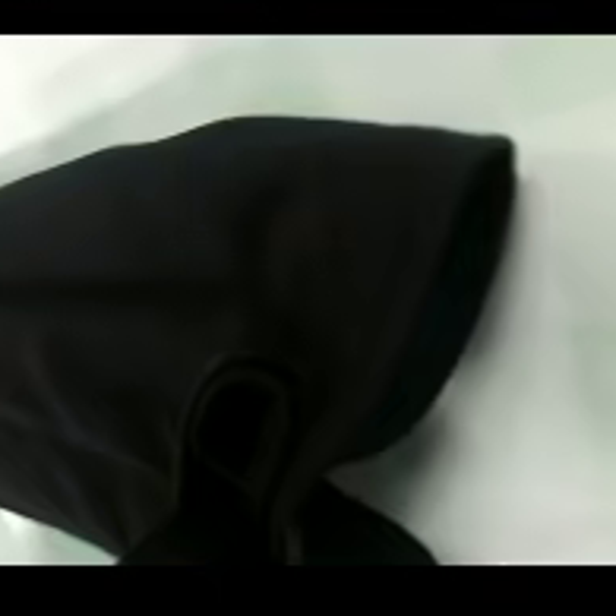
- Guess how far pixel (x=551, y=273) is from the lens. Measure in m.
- 0.155 meters.
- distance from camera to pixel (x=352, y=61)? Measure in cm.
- 16.7 centimeters.
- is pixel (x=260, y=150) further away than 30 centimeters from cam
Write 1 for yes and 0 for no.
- 0
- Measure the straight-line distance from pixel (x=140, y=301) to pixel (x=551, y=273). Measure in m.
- 0.134 meters.
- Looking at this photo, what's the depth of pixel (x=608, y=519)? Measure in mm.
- 166 millimeters.
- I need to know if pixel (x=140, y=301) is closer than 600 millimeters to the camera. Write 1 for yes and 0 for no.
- 1
